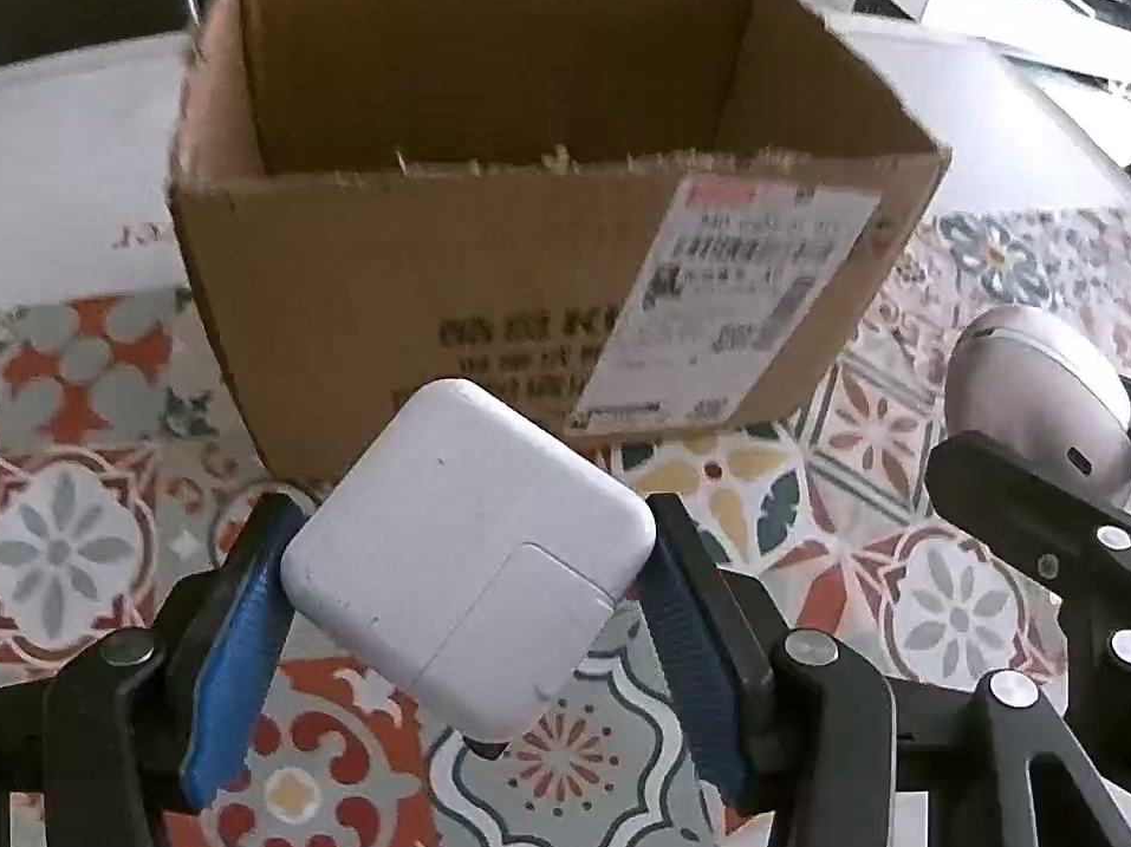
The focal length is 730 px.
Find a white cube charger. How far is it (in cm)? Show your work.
Position in the image: (472, 554)
Edges: (350, 470), (591, 644)
Apparent size = √((591 - 350)² + (644 - 470)²) = 297 px
Actual size ≈ 4.2 cm
Depth = focal length × actual size / apparent size = 730 × 4.2 / 297 = 10.3 cm
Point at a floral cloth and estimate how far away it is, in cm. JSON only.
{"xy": [32, 474], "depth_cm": 27.5}
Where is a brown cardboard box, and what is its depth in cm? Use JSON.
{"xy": [413, 234], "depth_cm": 18.4}
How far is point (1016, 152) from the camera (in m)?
0.488
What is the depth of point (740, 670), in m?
0.073
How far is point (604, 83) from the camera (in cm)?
32.1
